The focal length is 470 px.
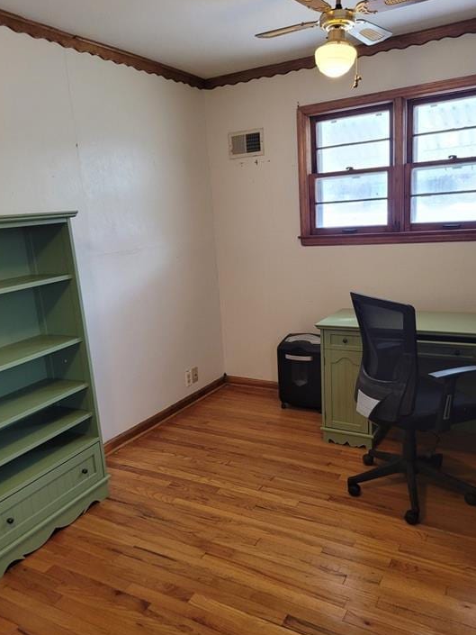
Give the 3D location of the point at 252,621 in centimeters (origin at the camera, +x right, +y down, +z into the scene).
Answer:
(6, 118, 184)

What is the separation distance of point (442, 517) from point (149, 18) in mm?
3070

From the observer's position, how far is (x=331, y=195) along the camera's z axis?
3.71 metres

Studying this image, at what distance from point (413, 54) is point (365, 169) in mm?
781

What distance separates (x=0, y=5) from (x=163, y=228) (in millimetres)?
1668

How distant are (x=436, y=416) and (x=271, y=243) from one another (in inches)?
82.5

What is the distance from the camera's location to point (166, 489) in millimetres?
2773

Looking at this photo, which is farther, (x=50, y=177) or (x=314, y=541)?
(x=50, y=177)

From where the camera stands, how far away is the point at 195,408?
12.8 feet

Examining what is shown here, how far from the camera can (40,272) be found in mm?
2575

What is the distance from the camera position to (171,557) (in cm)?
222

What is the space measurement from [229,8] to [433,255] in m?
2.04

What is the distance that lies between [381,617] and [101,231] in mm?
2560

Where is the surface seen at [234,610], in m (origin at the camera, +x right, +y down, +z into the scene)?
(-0.01, 1.17, 1.90)

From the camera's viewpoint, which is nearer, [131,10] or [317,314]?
[131,10]

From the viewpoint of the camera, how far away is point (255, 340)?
423cm

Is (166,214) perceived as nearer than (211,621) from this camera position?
No

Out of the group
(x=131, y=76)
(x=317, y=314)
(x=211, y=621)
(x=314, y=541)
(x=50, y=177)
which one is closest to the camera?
(x=211, y=621)

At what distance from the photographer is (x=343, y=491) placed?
8.68ft

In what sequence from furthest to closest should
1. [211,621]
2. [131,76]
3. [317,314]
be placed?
[317,314] → [131,76] → [211,621]

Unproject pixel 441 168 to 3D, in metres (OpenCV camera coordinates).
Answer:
(1.40, -1.03, 3.26)

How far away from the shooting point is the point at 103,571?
7.05ft

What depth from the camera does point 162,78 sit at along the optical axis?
11.5ft
